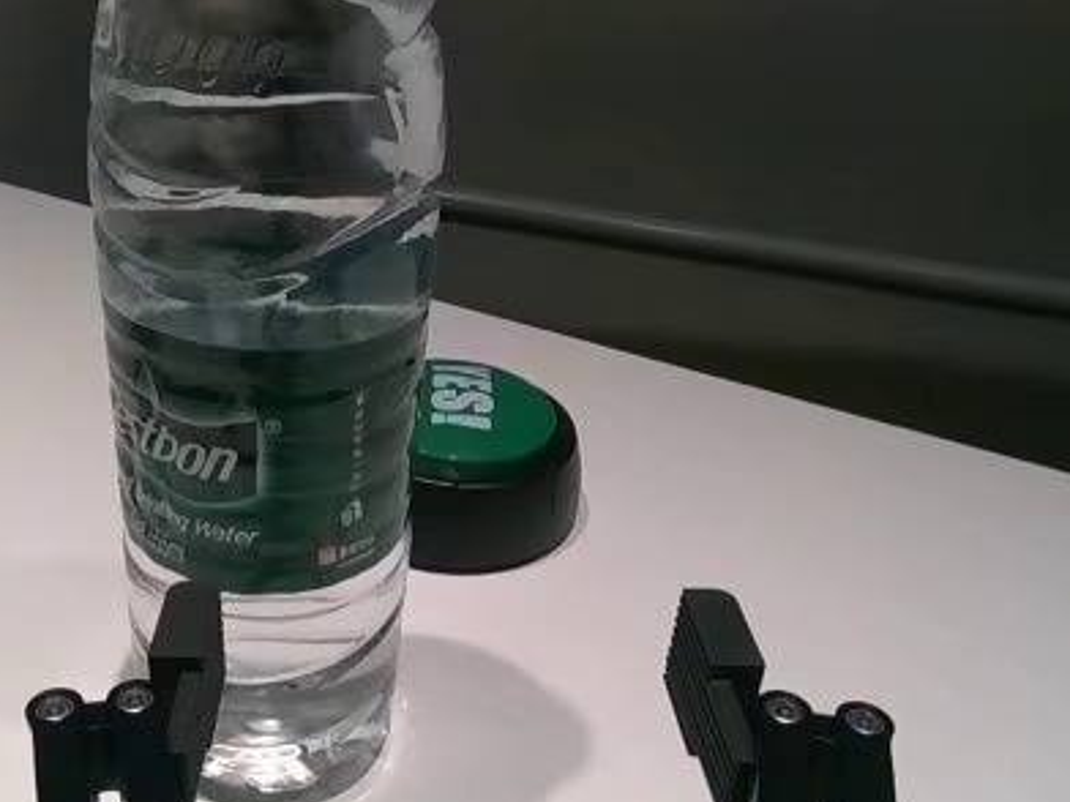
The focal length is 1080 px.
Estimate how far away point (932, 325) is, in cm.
85.0
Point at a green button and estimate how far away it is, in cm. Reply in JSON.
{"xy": [489, 424], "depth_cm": 33.4}
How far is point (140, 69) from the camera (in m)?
0.16
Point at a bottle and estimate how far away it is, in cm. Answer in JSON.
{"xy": [266, 47], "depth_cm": 15.2}
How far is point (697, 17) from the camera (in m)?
0.80
